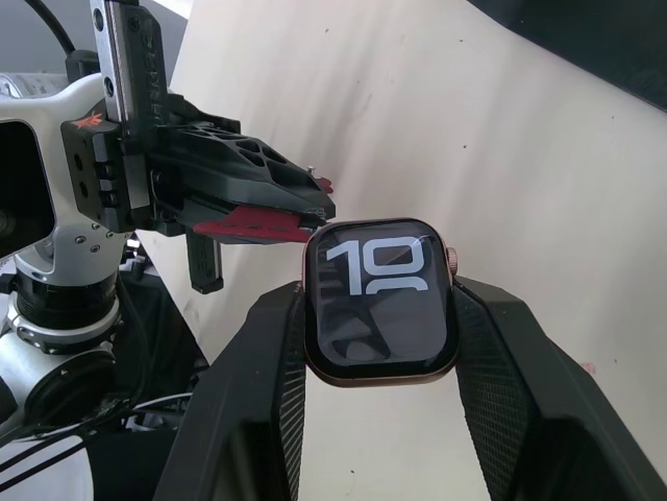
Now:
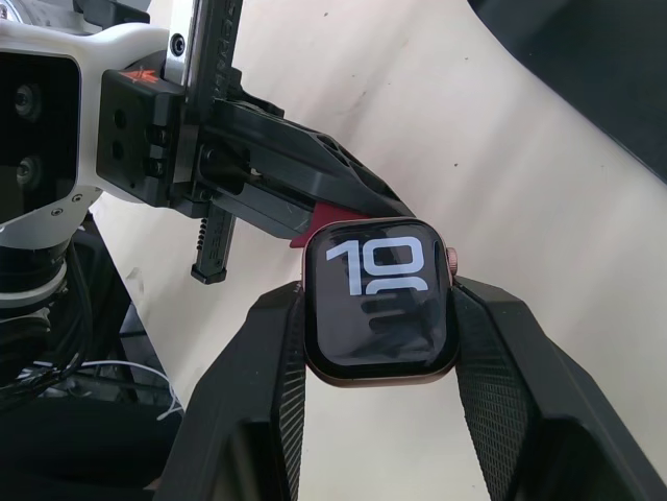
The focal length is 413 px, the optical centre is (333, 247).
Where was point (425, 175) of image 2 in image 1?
[432, 166]
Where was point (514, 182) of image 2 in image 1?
[520, 157]
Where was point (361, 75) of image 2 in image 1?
[364, 79]
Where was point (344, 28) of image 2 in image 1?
[345, 37]
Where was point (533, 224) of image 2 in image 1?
[544, 199]
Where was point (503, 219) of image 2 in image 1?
[513, 199]
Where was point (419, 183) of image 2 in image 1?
[426, 175]
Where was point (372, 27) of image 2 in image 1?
[370, 30]
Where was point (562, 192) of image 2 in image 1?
[571, 159]
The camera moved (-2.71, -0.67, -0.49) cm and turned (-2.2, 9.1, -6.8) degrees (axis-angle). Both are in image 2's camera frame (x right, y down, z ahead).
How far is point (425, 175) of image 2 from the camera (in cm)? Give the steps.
Same point in image 1: (432, 166)
Lens distortion: small
Corrected for the turn = (432, 166) rotated by (2.2, -9.1, 6.8) degrees = (375, 160)
Shift in x = 375 - 425 = -50 px
Pixels from centre = 375 - 333 = 42 px
Depth = (focal length * move right - pixels from centre * move ahead) / shift = (413 * (-2.71) - 42 * (-0.49)) / (-50) = (-1119.23 - (-20.58)) / (-50) = -1098.65 / (-50) = 22.0 cm
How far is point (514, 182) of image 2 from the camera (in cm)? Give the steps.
Same point in image 1: (520, 157)
Lens distortion: small
Corrected for the turn = (520, 157) rotated by (2.2, -9.1, 6.8) degrees = (456, 164)
Shift in x = 456 - 514 = -58 px
Pixels from centre = 456 - 333 = 123 px
Depth = (focal length * move right - pixels from centre * move ahead) / shift = (413 * (-2.71) - 123 * (-0.49)) / (-58) = (-1119.23 - (-60.27)) / (-58) = -1058.96 / (-58) = 18.3 cm
